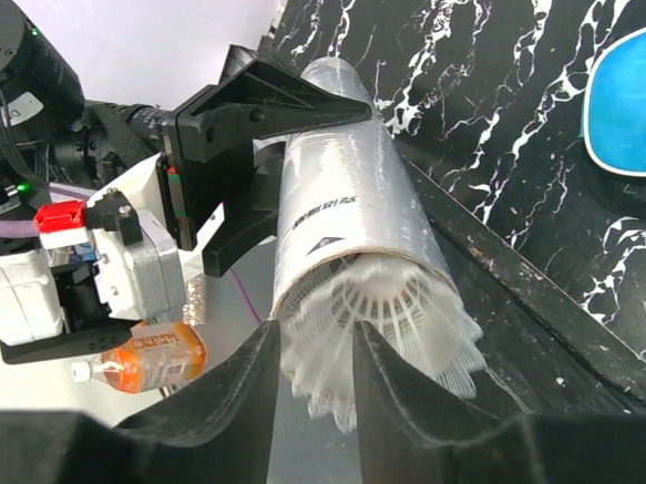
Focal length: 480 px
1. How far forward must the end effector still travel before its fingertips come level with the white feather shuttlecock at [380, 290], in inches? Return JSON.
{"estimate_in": 1.0}
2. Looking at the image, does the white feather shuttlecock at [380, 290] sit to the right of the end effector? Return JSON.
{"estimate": true}
